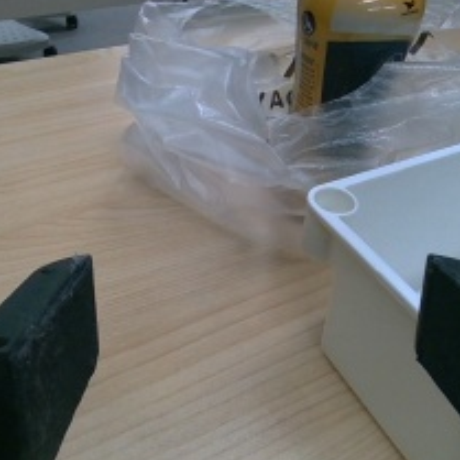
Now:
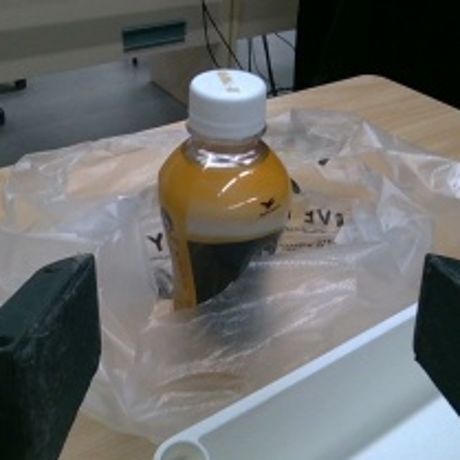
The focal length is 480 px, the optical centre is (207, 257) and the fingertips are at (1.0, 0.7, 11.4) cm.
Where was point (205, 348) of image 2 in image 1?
[343, 131]
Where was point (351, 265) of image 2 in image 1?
out of view
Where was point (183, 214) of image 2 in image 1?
[330, 9]
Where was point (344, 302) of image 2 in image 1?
out of view
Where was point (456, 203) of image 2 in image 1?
out of view
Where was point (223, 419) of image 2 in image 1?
[366, 177]
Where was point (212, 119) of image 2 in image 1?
out of view
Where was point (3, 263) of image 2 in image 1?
[146, 64]
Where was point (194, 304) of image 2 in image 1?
[323, 103]
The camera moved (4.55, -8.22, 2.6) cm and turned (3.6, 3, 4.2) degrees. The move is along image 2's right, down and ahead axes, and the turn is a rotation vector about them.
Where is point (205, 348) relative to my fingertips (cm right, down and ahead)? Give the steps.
Match in image 1: (343, 131)
Lens distortion: small
Without the rotation = (343, 131) rotated by (-3.6, -3, -4.2) degrees = (306, 156)
Shift in y = 156 - 348 = -192 px
Pixels from centre = 156 - 257 = -101 px
Depth = (focal length * move down - pixels from centre * move ahead) / shift = (480 * (-8.22) - (-101) * 2.6) / (-192) = (-3945.6 - (-262.6)) / (-192) = -3683 / (-192) = 19.2 cm
Right of the camera = (x - centre x) * depth / focal length = (205 - 207) * 19.2 / 480 = -0.1 cm
Down from the camera = (y - centre y) * depth / focal length = (348 - 257) * 19.2 / 480 = 3.6 cm
From the fingertips = (right, down, depth) - fingertips = (-0.1, 3.6, 19.2) - (1.0, 0.7, 11.4) = (-1.1, 2.9, 7.8) cm
Is that point where the fingertips would close? no
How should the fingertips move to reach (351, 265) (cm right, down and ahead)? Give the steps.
Match in image 1: out of view, so can't triangulate
Depth by eye ~ 20.3 cm
Right of the camera = (x - centre x) * depth / focal length = (351 - 207) * 20.3 / 480 = 6.1 cm
Down from the camera = (y - centre y) * depth / focal length = (265 - 257) * 20.3 / 480 = 0.3 cm
From the fingertips = (right, down, depth) - fingertips = (6.1, 0.3, 20.3) - (1.0, 0.7, 11.4) = (5.1, -0.4, 8.9) cm
Is that point where the fingertips would close? no
